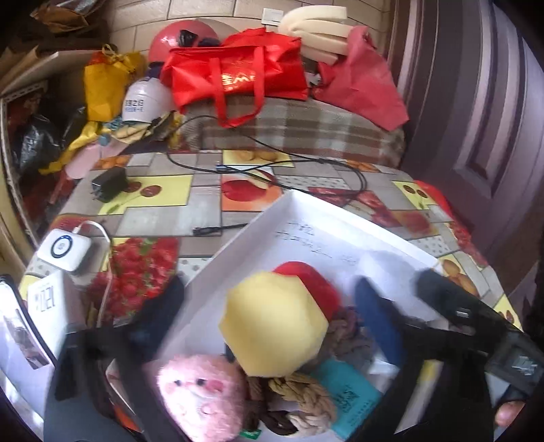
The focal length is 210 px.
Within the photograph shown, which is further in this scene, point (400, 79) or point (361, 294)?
point (400, 79)

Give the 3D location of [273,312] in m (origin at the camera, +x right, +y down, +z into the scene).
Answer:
(0.003, 0.046, 0.103)

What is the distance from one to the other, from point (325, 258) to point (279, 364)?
171 millimetres

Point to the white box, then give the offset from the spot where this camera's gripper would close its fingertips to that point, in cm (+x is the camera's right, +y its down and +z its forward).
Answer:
(306, 211), offset (5.4, -5.2, 15.7)

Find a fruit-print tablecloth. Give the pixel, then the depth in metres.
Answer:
[170,211], 0.286 metres

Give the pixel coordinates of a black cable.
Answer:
(266, 168)

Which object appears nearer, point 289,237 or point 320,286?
point 320,286

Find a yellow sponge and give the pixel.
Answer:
(274,323)

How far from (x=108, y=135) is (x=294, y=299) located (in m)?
0.727

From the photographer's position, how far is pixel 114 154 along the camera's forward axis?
468 mm

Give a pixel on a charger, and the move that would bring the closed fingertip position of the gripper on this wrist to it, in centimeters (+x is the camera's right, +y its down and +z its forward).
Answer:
(109, 184), offset (-26.5, -10.1, 14.2)

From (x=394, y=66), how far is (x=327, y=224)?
2.670ft

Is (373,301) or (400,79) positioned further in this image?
(400,79)

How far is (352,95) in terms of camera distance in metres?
0.502

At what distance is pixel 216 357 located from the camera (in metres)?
0.121

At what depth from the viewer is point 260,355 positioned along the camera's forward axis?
97 millimetres

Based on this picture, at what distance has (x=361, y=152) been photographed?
1.953 ft

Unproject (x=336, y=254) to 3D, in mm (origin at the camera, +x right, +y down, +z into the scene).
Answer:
(87, 39, 257)

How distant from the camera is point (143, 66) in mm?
507

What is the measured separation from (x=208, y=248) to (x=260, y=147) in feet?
1.384

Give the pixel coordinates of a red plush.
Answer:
[313, 286]

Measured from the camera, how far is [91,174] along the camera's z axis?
329mm

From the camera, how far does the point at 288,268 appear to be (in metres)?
0.158
